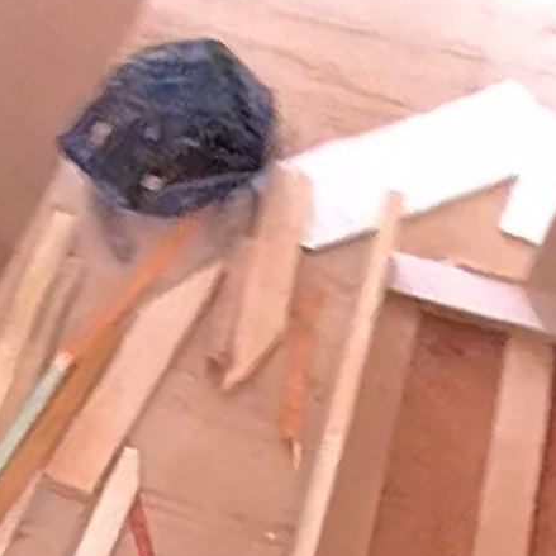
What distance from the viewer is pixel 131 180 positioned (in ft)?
3.14

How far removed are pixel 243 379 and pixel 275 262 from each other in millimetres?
132

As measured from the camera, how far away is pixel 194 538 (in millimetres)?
776

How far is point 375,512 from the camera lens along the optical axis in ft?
2.59

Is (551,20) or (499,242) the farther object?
(551,20)

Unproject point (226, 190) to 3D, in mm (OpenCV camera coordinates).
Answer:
(-55, -91, 973)

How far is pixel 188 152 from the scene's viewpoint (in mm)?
974

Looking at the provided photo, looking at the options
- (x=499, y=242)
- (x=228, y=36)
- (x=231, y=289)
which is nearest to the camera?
(x=231, y=289)

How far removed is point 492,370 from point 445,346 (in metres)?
0.05

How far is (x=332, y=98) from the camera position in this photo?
107.1cm

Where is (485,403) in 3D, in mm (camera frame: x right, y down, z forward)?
(196, 119, 871)

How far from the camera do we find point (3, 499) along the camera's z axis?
0.77 meters

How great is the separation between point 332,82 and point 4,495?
0.60m

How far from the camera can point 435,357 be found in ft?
2.94

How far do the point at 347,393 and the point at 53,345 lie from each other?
0.29 meters

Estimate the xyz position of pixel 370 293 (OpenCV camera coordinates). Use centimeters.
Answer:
(8.2, 1.4, 82.5)

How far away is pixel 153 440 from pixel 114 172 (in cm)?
29.2

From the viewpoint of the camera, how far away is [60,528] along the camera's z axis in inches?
30.13

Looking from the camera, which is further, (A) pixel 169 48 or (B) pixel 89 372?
(A) pixel 169 48

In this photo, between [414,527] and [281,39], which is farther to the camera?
[281,39]

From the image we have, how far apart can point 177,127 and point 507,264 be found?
0.38m

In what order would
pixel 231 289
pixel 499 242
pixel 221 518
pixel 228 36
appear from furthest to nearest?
pixel 228 36 → pixel 499 242 → pixel 231 289 → pixel 221 518

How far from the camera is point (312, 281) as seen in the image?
931 mm
